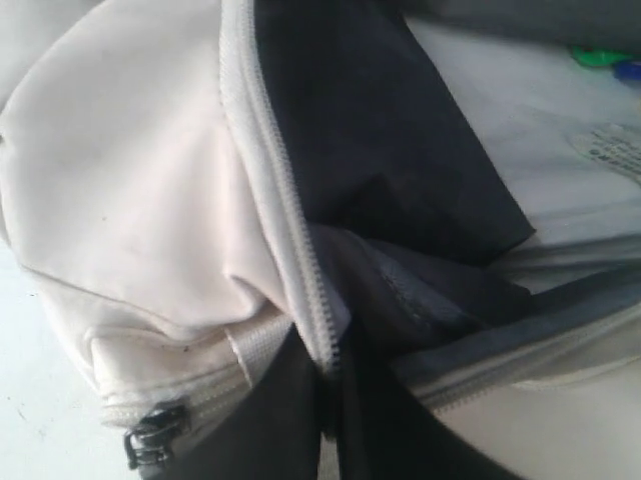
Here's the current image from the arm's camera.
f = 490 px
Q: What is the depth value of the point at (319, 350)? Roughly is fine.
A: approximately 94 millimeters
Q: Distance from camera: which is greater, the point at (277, 439) or the point at (268, 355)?
A: the point at (268, 355)
Q: Not the pixel distance, the real one: how far is the point at (47, 438) from the point at (309, 354)? Roughly is fine.
A: approximately 201 millimeters
